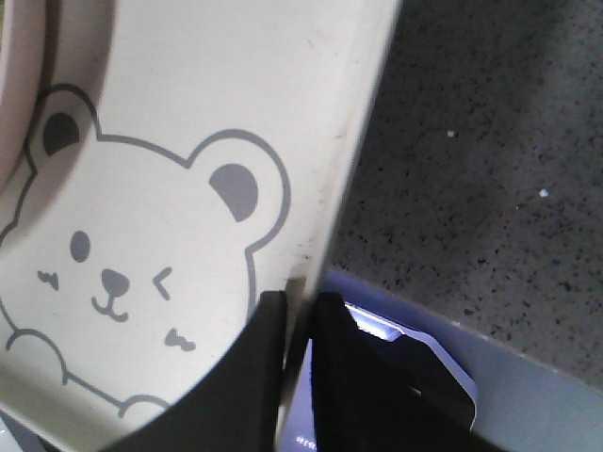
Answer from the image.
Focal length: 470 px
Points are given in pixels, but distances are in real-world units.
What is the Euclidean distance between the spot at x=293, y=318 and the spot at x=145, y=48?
90 mm.

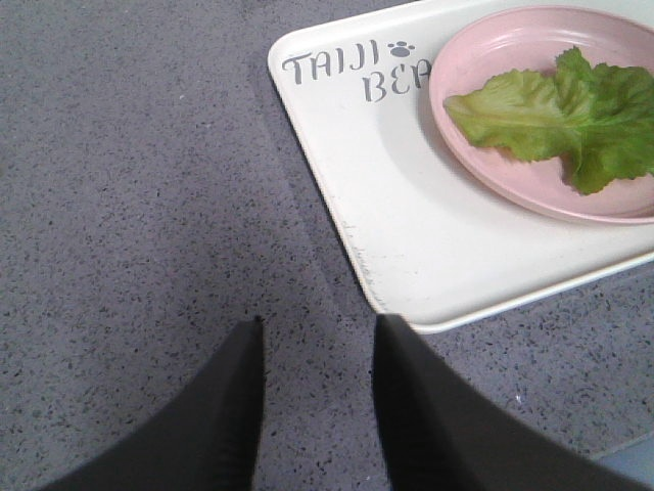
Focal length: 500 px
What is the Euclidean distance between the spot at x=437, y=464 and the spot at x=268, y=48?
386 mm.

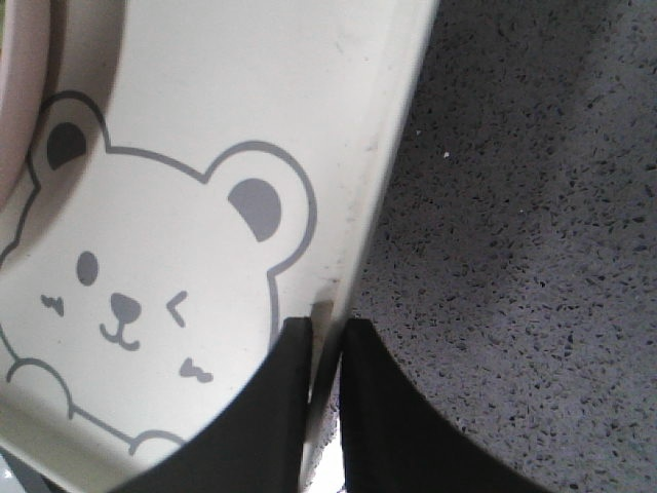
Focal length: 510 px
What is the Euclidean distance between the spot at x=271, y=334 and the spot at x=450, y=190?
112 mm.

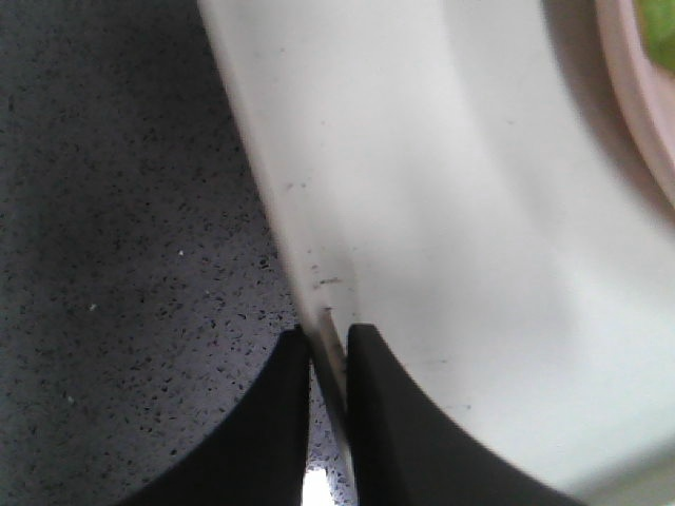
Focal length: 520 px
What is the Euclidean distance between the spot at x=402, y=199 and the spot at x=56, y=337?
166 mm.

